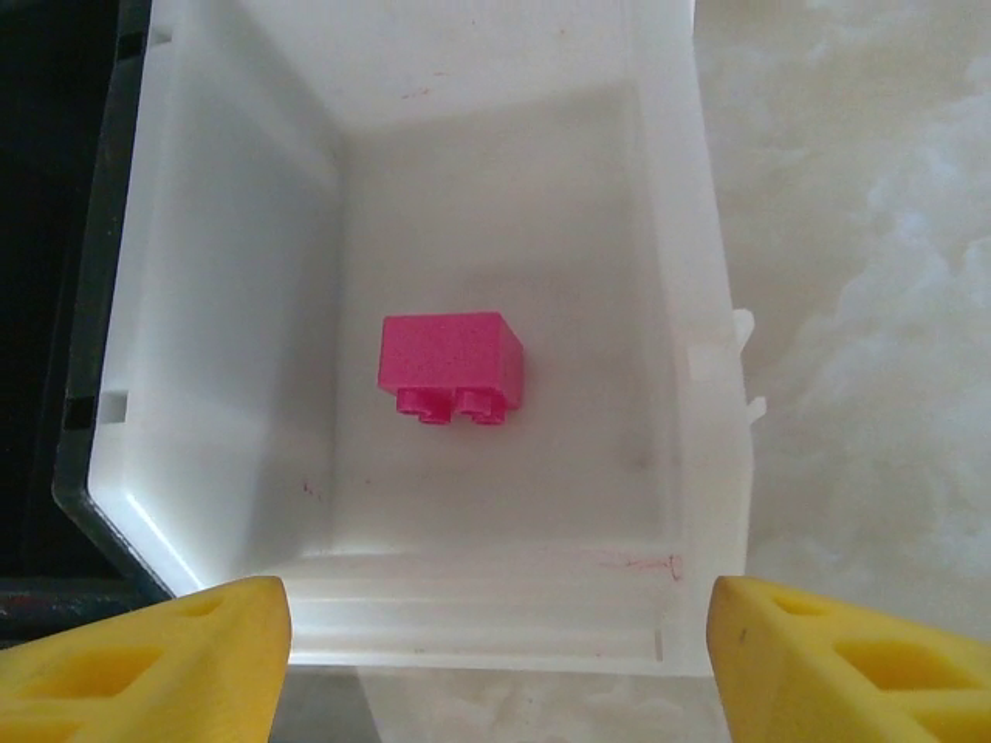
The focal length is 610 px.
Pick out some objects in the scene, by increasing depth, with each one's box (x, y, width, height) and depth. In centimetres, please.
- pink toy brick: [378, 313, 145, 111]; 15.4 cm
- black plastic container: [0, 0, 166, 644]; 18.2 cm
- white plastic bin: [90, 0, 661, 675]; 18.2 cm

